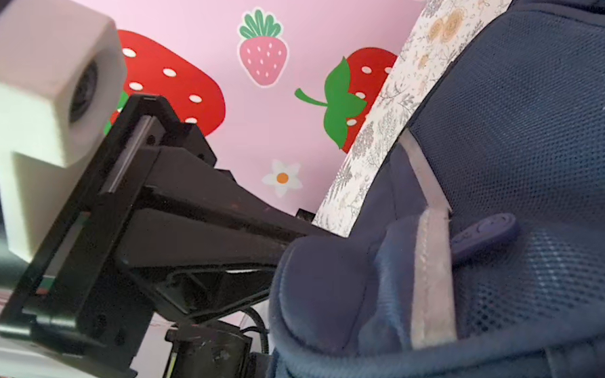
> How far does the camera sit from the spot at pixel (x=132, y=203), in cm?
19.0 centimetres from the camera.
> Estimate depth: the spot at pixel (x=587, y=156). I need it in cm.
Somewhere near 12.9 centimetres.
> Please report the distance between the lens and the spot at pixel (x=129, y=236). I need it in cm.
Around 18.5 centimetres.
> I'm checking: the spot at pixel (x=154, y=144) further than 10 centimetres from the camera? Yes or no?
Yes
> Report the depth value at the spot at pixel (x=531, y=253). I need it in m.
I'd estimate 0.095 metres.
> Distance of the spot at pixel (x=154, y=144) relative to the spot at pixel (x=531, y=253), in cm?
Estimated: 17.4 centimetres.
